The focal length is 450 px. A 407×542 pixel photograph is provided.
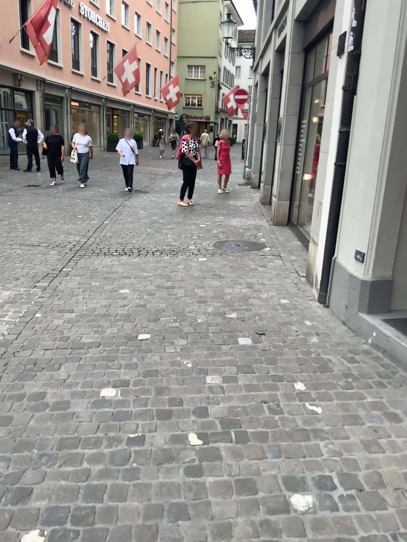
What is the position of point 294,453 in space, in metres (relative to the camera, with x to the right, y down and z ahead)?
(0.41, 0.84, 2.02)

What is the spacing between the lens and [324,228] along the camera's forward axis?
3.88 metres

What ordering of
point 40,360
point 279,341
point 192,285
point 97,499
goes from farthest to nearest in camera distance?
point 192,285 > point 279,341 > point 40,360 > point 97,499

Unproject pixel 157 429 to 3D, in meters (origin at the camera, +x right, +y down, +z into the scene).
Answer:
(-0.22, 0.80, 2.18)

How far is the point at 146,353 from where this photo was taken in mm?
2971

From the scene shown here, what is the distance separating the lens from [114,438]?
2.11 meters

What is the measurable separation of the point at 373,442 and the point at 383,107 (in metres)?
2.02

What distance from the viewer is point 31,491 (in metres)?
1.80

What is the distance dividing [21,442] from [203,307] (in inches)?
78.3

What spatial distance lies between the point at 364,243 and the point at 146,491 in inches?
87.6

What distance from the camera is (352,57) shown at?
3.40 metres

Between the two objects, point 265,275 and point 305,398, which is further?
point 265,275

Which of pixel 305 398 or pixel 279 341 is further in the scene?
pixel 279 341

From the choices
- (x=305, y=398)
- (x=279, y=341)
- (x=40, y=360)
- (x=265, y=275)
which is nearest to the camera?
(x=305, y=398)

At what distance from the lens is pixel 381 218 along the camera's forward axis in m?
3.01

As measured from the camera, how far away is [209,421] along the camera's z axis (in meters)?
2.24

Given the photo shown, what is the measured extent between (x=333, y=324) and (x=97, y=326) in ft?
5.89

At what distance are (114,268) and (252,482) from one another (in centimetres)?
329

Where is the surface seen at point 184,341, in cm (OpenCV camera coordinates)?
(-13, 54, 318)

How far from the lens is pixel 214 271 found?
4.81 m

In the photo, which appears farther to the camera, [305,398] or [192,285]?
[192,285]

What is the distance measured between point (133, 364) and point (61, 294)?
152cm

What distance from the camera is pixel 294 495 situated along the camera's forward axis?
1.78 meters
